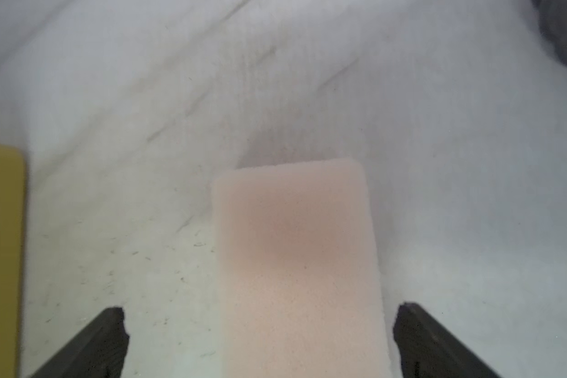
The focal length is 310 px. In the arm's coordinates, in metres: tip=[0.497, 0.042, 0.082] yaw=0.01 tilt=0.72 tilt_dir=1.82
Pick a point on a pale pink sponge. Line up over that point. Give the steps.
Pale pink sponge: at (306, 363)
Spot straight below the gripper: (277, 295)
Error right in the picture ≈ 0.012 m
Error up in the picture ≈ -0.024 m
Picture right, in the arm's axes = (cos(yaw), sin(yaw)) = (cos(0.01), sin(0.01)) = (1.000, 0.010)
Picture up, in the arm's axes = (-sin(yaw), cos(yaw)) = (-0.010, 1.000)
Move = error right * picture right + error up * picture up = 0.012 * (1.000, 0.010) + (-0.024) * (-0.010, 1.000) = (0.012, -0.024) m
Target = tip + move = (0.497, 0.042) + (0.012, -0.024) = (0.509, 0.018) m
Length of the move = sqrt(0.012^2 + (-0.024)^2) = 0.027 m
Lined up to begin with (within 0.02 m)? 0.027 >= 0.02, so no
